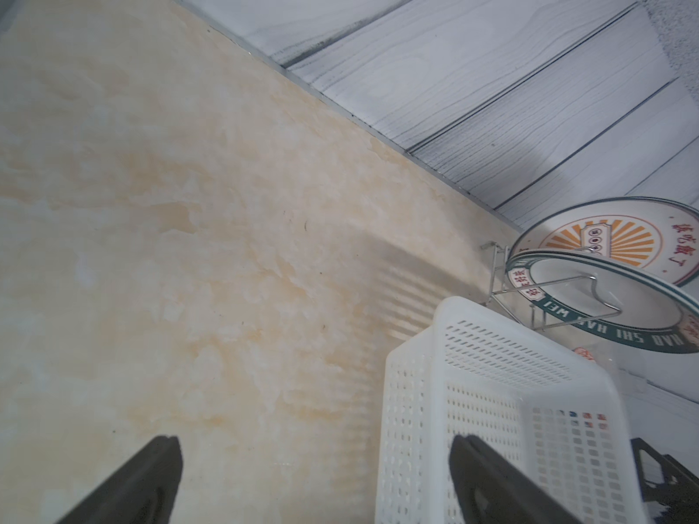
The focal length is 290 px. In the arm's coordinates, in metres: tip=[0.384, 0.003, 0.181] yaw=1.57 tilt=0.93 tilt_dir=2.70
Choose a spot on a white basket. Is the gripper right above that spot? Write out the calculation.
White basket: at (479, 377)
Going straight down, the gripper lands at: (201, 409)
Gap right in the picture ≈ 0.336 m
Gap up in the picture ≈ 0.025 m
Picture right, in the arm's axes = (cos(yaw), sin(yaw)) = (cos(1.57), sin(1.57)) = (0.001, 1.000)
Picture up, in the arm's axes = (-sin(yaw), cos(yaw)) = (-1.000, 0.001)
Move = gap right × picture right + gap up × picture up = 0.336 × (0.001, 1.000) + 0.025 × (-1.000, 0.001) = (-0.025, 0.336) m
Target = tip + move = (0.384, 0.003) + (-0.025, 0.336) = (0.359, 0.339) m
Distance to move = √((-0.025)² + 0.336²) = 0.337 m
Lined up (within 0.02 m)? 0.337 ≥ 0.02, so no
